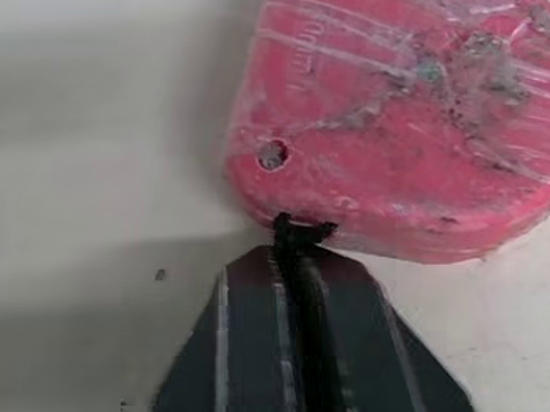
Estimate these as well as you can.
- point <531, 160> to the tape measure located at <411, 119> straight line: 19 mm
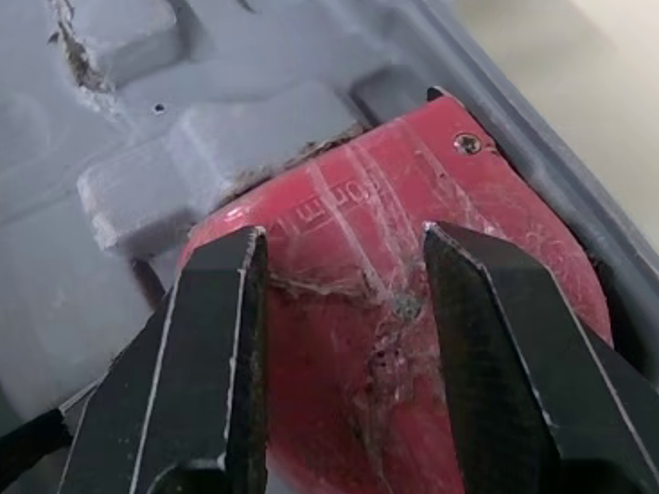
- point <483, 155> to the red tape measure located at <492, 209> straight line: 10 mm
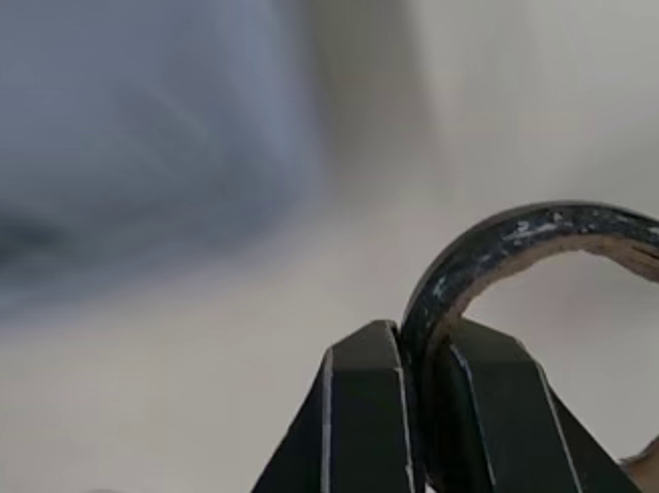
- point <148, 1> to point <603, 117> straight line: 63 mm
